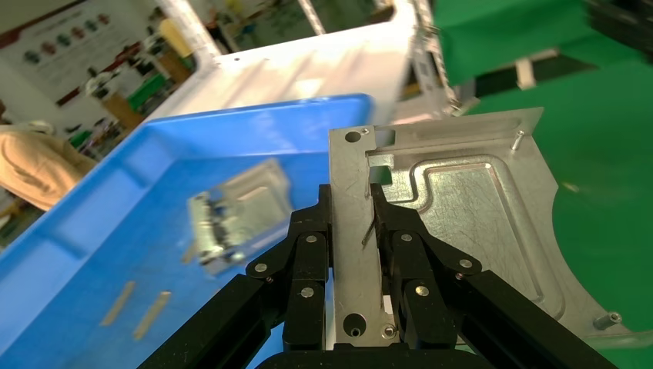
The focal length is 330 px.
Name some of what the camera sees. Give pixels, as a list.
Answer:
- blue bin (115, 231)

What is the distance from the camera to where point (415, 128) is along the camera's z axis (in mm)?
197
